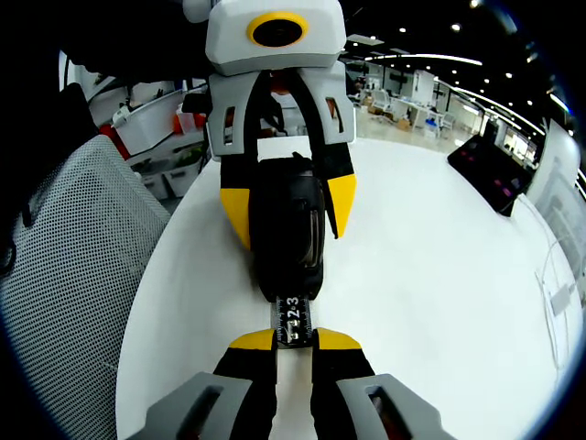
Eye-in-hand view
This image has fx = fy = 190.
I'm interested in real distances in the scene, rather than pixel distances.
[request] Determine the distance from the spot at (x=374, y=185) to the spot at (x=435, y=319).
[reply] roughly 20cm
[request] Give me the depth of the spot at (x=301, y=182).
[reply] Its depth is about 10cm.
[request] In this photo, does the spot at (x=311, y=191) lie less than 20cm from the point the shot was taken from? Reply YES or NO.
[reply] YES.
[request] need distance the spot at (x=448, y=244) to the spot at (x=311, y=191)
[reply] About 20cm apart.
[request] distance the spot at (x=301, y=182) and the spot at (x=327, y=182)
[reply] approx 3cm
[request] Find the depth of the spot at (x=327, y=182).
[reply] Somewhere near 13cm.
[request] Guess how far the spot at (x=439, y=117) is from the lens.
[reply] I'd say 262cm.
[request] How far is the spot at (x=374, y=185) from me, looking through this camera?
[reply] Around 26cm.
